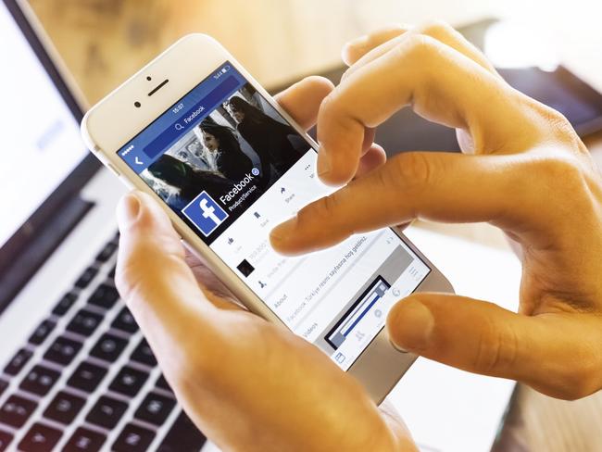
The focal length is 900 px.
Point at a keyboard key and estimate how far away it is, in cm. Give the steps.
Position in the image: (64, 408)
Endpoints: (43, 416), (84, 399)
Apparent size = sqrt((84 - 43)^2 + (416 - 399)^2) = 44 px
Real size: about 1.5 cm
Distance = focal length * real size / apparent size = 900 * 1.5 / 44 = 30.7 cm
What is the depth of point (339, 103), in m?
0.276
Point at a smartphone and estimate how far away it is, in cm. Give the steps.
Position in the image: (248, 195)
Endpoints: (134, 76), (409, 365)
Apparent size = sqrt((409 - 134)^2 + (365 - 76)^2) = 399 px
Real size: about 13.4 cm
Distance = focal length * real size / apparent size = 900 * 13.4 / 399 = 30.2 cm
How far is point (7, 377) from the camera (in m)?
0.317
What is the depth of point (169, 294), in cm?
24.9
